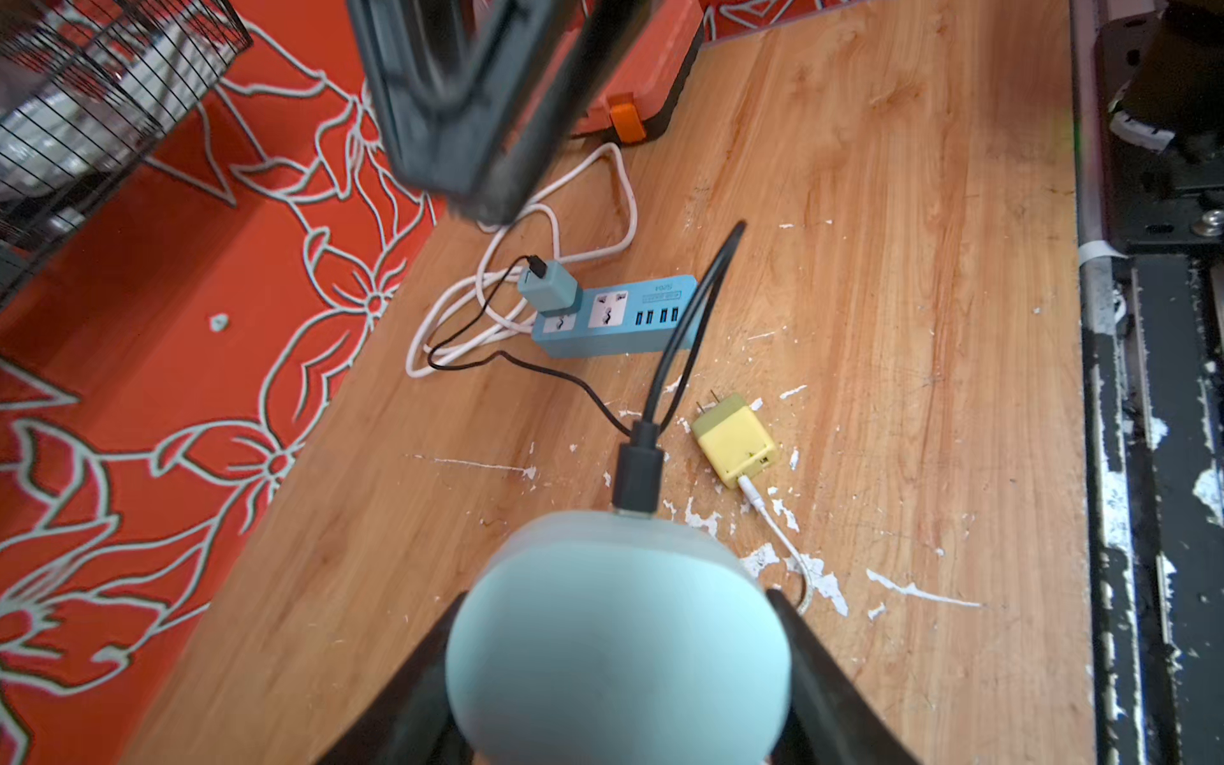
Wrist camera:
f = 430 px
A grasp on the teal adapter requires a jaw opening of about 0.05 metres.
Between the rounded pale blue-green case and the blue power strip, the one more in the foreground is the rounded pale blue-green case.
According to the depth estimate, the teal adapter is 0.36 metres from the camera.
